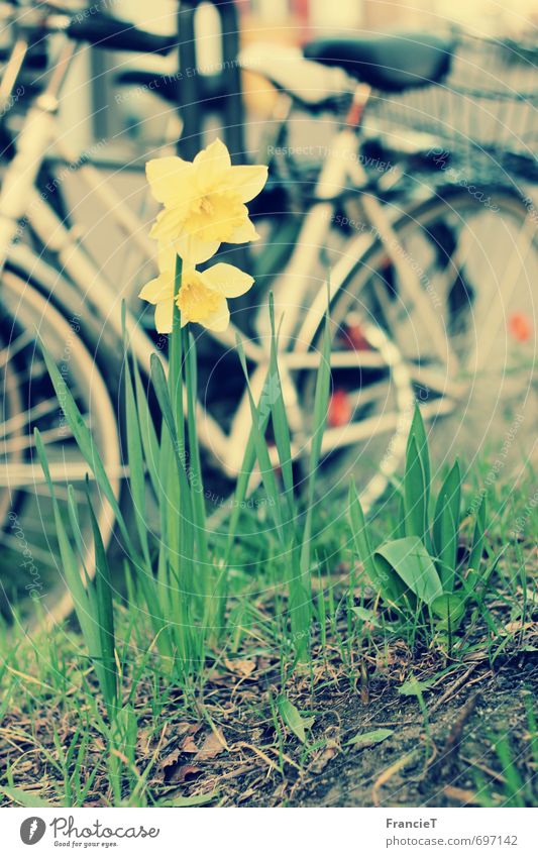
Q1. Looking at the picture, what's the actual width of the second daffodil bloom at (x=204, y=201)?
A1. 9.5 cm

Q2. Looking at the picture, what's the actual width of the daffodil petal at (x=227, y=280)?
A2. 2.5 cm

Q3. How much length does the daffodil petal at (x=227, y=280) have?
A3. 3.9 cm

